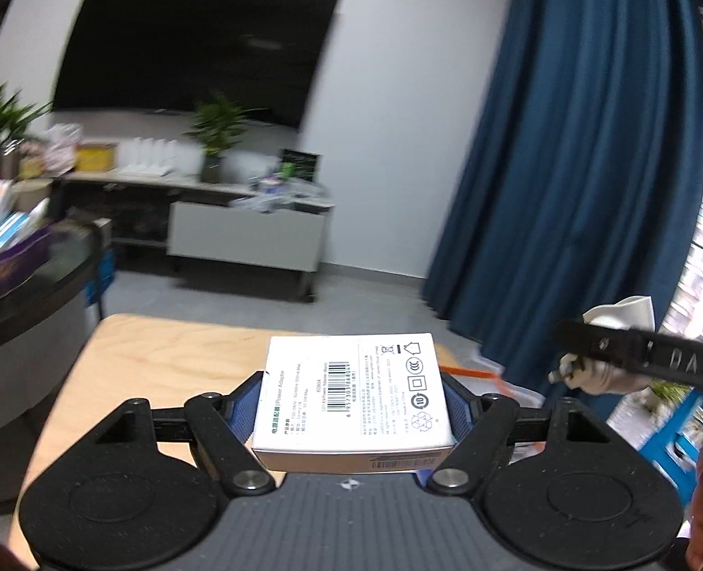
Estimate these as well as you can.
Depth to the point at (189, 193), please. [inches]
The depth of the point at (189, 193) is 49.4 in.
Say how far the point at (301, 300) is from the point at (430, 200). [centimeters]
The vector from the point at (301, 300) to the point at (430, 200) has a length of 95.1 cm.
